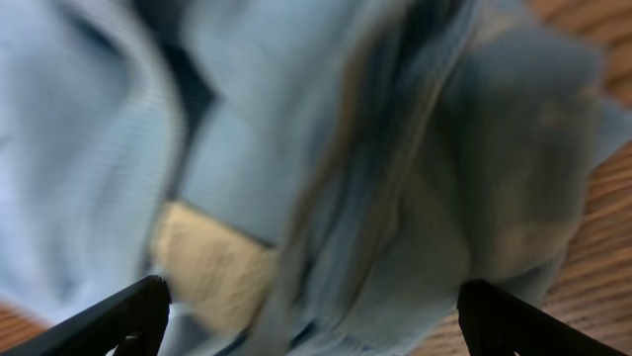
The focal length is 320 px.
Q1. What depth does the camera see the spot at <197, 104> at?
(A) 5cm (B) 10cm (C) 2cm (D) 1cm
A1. B

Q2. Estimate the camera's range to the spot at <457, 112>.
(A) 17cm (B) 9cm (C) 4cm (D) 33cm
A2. B

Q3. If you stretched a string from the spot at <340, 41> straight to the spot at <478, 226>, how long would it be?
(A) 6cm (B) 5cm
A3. A

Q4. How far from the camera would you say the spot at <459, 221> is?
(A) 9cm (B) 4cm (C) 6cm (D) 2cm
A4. A

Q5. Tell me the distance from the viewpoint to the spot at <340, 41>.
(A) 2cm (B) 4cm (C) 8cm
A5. C

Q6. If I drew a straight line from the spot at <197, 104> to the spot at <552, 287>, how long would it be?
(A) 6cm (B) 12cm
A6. B

